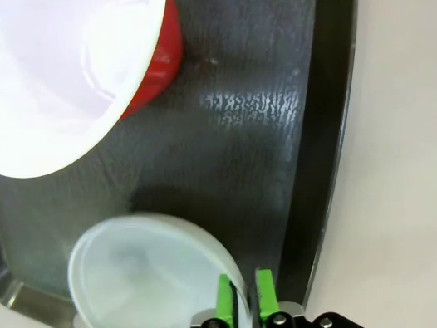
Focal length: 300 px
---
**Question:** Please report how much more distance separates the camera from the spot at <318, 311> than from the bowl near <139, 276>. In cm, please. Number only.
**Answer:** 4.9

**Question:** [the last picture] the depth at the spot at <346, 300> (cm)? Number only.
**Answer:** 21.0

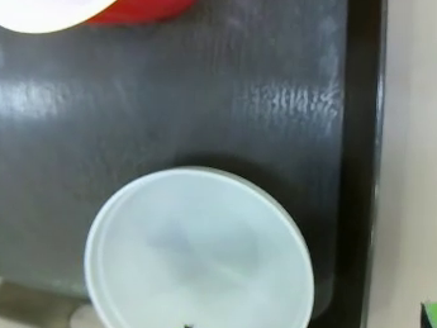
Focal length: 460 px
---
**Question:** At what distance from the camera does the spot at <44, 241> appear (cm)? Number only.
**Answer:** 26.4

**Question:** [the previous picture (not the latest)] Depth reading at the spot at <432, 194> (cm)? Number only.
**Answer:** 18.6

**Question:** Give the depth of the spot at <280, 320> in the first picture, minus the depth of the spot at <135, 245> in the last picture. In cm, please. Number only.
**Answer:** -14.8

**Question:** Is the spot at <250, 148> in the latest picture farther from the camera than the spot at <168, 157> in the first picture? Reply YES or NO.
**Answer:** YES

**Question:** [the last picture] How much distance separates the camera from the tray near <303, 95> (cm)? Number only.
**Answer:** 22.9

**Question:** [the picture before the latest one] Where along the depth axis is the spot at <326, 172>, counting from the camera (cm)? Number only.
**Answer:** 17.7

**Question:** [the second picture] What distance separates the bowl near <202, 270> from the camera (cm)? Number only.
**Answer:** 24.1

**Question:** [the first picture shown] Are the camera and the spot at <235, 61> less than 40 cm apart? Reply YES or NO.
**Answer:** YES

